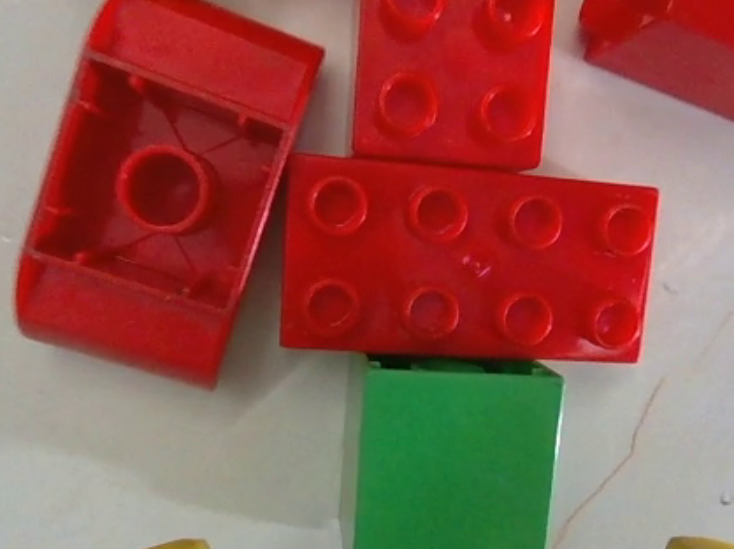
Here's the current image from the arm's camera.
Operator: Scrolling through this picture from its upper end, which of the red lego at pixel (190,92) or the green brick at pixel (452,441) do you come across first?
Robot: the red lego
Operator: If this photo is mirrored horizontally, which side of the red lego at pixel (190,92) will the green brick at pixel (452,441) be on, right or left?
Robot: left
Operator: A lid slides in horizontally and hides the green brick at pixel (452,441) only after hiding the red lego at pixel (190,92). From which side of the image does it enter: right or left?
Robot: left
